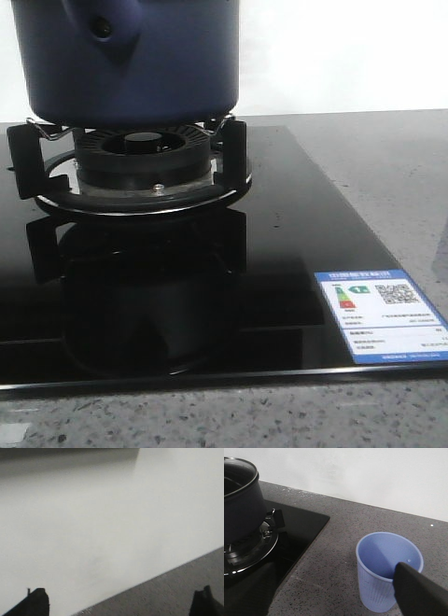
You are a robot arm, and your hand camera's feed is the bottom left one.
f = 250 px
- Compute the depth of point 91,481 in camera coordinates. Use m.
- I'd say 0.384 metres.
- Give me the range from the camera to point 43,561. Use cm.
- I'd estimate 39.0 centimetres.
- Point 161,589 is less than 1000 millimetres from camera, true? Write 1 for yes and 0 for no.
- 1
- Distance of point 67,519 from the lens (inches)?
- I'd estimate 15.2 inches.
